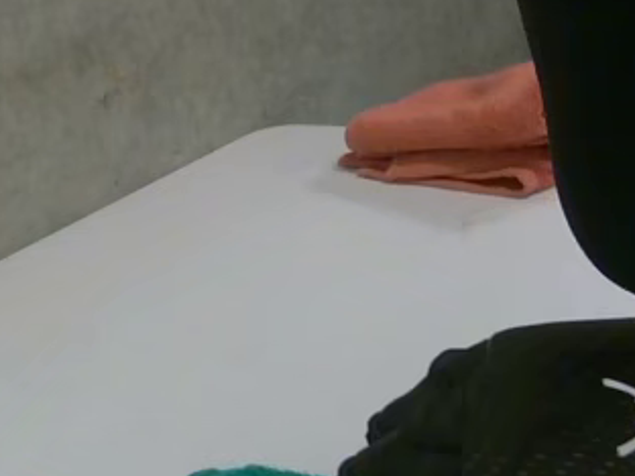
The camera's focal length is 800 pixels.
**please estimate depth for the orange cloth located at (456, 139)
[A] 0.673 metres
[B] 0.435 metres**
A

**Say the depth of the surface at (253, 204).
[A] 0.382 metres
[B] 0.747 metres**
B

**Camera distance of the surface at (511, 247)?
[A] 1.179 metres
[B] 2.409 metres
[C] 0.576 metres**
C

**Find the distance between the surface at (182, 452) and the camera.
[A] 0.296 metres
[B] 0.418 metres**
B

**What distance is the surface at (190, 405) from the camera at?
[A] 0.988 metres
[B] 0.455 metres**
B

